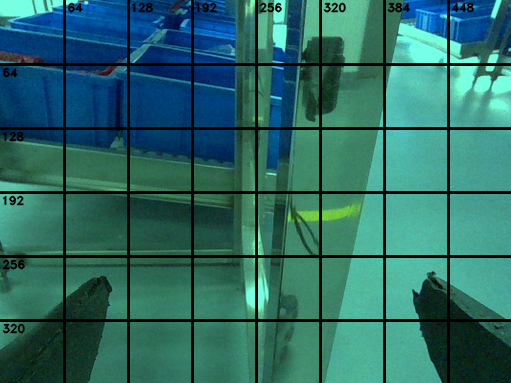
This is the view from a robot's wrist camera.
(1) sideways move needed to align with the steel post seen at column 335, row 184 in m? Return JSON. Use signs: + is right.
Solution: {"right_m": 0.043}
